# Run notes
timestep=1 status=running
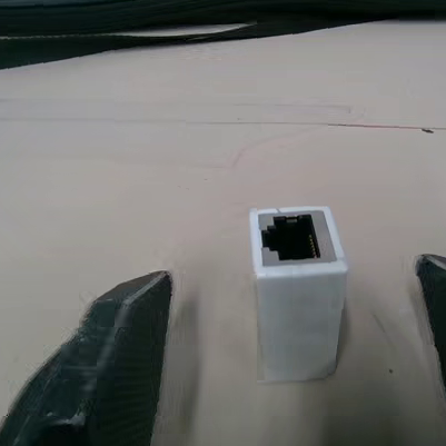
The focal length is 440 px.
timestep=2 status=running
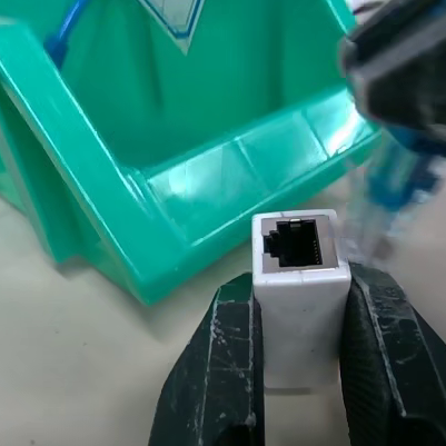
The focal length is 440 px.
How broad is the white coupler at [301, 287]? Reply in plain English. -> To grasp the white coupler at [301, 287], the gripper must open about 1.7 cm.
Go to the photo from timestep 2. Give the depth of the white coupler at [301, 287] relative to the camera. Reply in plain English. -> The range from the camera to the white coupler at [301, 287] is 8.1 cm.
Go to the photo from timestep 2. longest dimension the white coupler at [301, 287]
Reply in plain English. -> The length of the white coupler at [301, 287] is about 3.8 cm.
